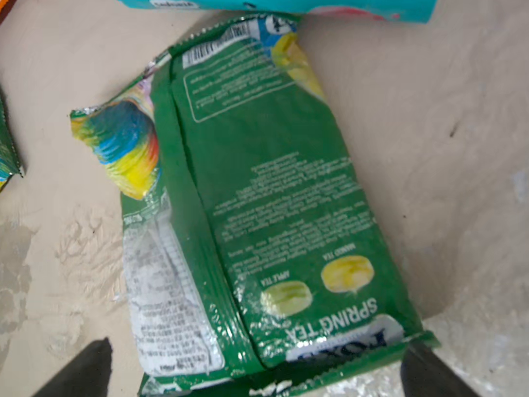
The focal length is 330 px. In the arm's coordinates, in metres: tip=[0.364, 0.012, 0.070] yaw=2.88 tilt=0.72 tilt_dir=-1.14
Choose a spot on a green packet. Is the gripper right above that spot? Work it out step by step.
Green packet: pixel (268, 304)
Spot straight below the gripper: (287, 331)
Error right in the image ≈ -0.006 m
Error up in the image ≈ 0.009 m
Image right, in the arm's axes = (cos(yaw), sin(yaw)) = (cos(2.88), sin(2.88)) = (-0.966, 0.259)
Image up, in the arm's axes = (-sin(yaw), cos(yaw)) = (-0.259, -0.966)
Move = error right × image right + error up × image up = -0.006 × (-0.966, 0.259) + 0.009 × (-0.259, -0.966) = (0.003, -0.010) m
Goal = tip + move = (0.364, 0.012) + (0.003, -0.010) = (0.367, 0.002) m
Length of the move = √(0.003² + (-0.010)²) = 0.010 m
Lined up (within 0.02 m)? 0.010 < 0.02, so yes
